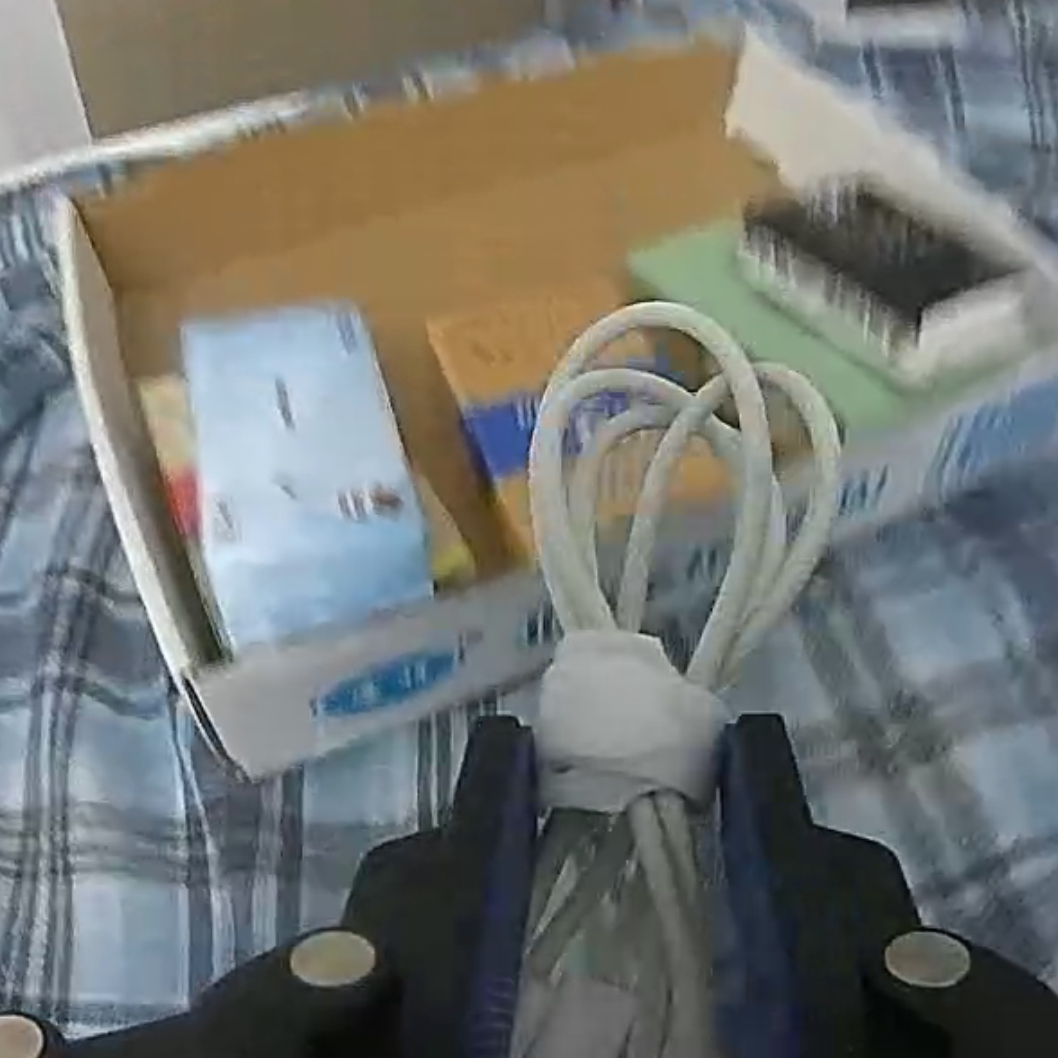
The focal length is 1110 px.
Sweeping your eyes across from the left edge, would the blue tissue pack be seen before or after the midpoint?
before
Is the blue tissue pack's pixel x-coordinate greater than half the image width?
no
